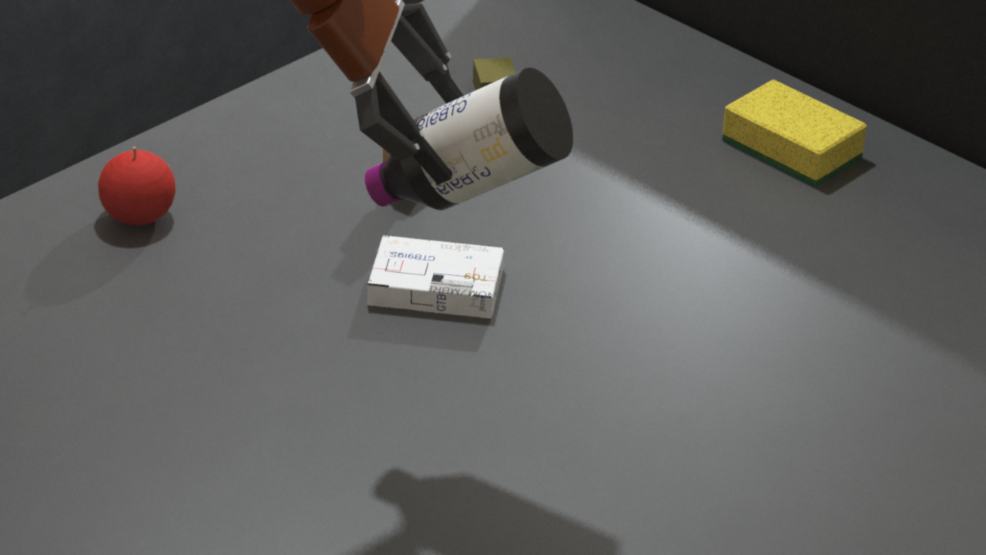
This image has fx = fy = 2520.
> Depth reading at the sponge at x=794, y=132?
2.21 meters
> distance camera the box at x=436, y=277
2.04 meters
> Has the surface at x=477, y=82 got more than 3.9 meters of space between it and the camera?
No
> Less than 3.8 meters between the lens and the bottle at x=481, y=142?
Yes
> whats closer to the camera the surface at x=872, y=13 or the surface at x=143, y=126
The surface at x=872, y=13
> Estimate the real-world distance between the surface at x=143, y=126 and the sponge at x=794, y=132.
1.53 meters
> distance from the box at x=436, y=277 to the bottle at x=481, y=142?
0.30 meters
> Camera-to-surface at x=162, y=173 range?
2.10 meters
